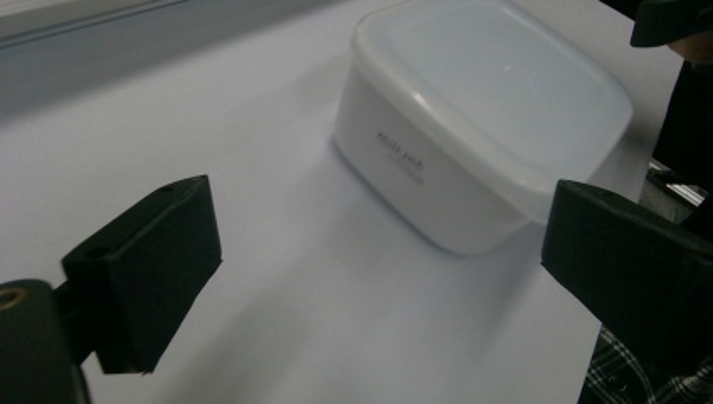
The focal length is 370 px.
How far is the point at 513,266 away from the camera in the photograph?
189 mm

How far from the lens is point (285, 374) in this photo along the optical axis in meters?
0.132

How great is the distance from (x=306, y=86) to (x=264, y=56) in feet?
0.110

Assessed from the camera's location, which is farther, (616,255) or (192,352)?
(192,352)

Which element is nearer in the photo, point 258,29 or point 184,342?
point 184,342

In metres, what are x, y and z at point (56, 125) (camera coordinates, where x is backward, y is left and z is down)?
(-0.160, 0.133, -0.034)

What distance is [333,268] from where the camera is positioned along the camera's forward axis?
16.0 centimetres

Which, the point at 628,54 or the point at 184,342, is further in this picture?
the point at 628,54

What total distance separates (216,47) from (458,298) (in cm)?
19.5

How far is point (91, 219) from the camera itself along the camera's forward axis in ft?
0.467

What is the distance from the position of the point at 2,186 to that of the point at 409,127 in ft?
0.523

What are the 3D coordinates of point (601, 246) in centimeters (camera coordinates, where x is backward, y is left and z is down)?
(-7.8, -5.2, 0.9)

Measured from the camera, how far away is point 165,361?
124 millimetres

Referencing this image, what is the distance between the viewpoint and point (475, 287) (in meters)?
0.175

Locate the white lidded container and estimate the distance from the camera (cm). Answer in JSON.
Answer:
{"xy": [470, 127], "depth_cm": 13.3}

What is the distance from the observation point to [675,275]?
0.064 m

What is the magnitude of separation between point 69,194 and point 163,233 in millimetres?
107

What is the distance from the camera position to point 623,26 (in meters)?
0.427
